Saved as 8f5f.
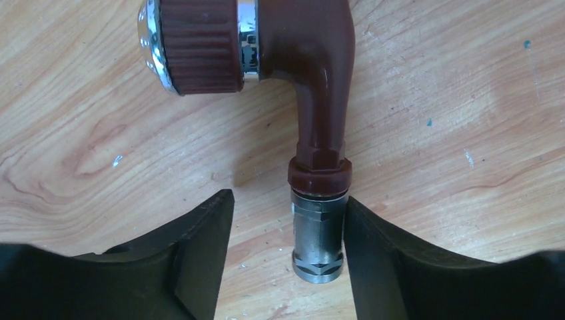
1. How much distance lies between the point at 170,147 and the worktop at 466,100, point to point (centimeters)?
14.2 centimeters
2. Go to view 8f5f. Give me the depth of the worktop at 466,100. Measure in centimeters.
12.6 centimeters
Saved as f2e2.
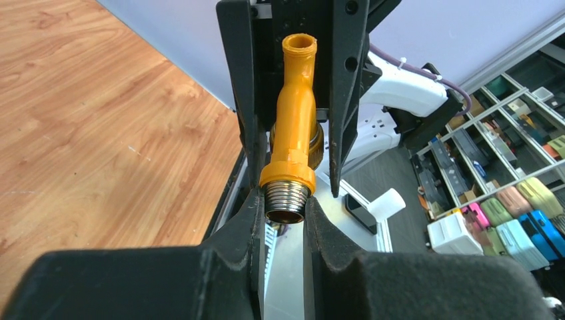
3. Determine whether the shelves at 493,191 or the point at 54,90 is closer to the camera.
the point at 54,90
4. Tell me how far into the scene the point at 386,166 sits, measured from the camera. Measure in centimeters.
419.8 centimeters
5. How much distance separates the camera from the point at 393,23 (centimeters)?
65.1 centimeters
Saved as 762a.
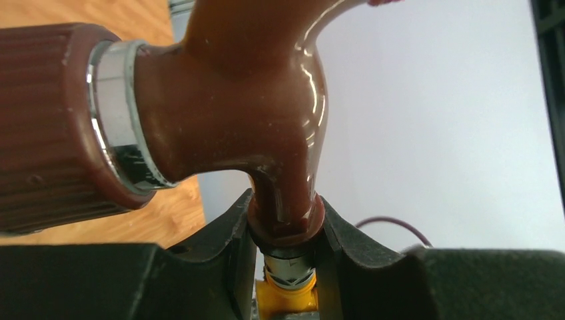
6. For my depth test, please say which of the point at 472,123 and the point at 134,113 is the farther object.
the point at 472,123
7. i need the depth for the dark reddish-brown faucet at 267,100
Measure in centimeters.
6.1 centimeters
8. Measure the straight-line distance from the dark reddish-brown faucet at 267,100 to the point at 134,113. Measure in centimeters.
2.8 centimeters
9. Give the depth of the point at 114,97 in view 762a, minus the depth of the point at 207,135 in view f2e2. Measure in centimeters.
-57.9 centimeters
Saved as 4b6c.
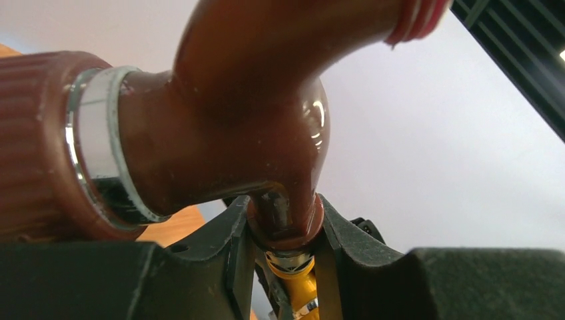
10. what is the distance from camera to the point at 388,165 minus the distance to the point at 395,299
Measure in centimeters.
76.2 centimeters
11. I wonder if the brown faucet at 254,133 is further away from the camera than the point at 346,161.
no
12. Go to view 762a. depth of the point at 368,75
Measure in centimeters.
78.2 centimeters
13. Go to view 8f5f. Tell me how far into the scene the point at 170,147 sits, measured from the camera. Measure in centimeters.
14.7 centimeters
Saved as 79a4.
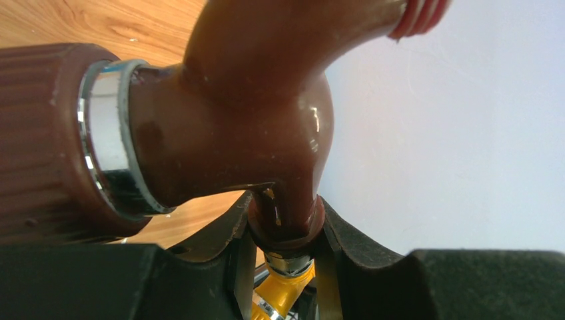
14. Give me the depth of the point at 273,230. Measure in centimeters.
10.1 centimeters
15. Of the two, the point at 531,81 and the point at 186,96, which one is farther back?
the point at 531,81
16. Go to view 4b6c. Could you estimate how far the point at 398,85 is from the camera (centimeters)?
82.9 centimeters
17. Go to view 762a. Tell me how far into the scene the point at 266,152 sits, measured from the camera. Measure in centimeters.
6.7 centimeters
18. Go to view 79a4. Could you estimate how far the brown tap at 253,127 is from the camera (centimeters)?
6.6 centimeters
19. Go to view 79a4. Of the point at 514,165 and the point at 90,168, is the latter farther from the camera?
no
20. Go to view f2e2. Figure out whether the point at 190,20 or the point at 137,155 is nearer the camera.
the point at 137,155
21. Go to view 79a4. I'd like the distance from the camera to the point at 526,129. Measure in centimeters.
62.4 centimeters
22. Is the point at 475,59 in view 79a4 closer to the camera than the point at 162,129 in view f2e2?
no
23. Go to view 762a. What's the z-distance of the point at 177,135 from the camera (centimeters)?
6.2 centimeters
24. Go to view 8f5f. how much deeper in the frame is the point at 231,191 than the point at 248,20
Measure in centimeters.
5.4 centimeters
